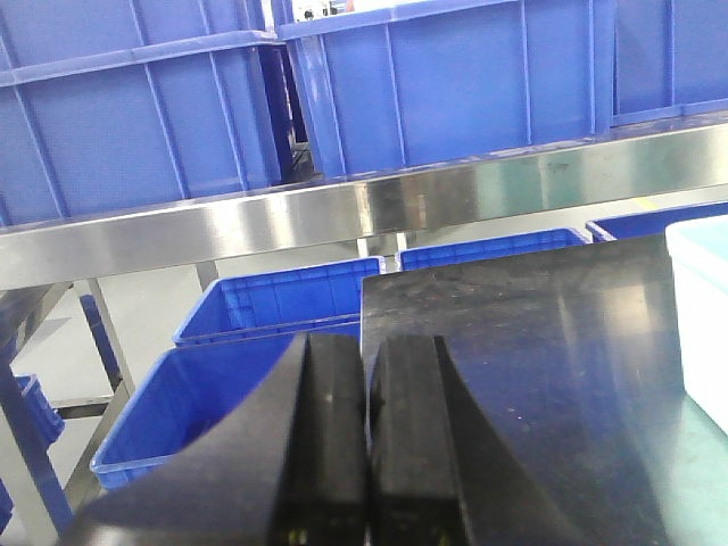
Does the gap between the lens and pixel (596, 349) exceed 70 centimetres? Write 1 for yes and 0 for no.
0
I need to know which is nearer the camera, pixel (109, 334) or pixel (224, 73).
Going with pixel (224, 73).
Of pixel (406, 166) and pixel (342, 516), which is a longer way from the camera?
Pixel (406, 166) is more distant.
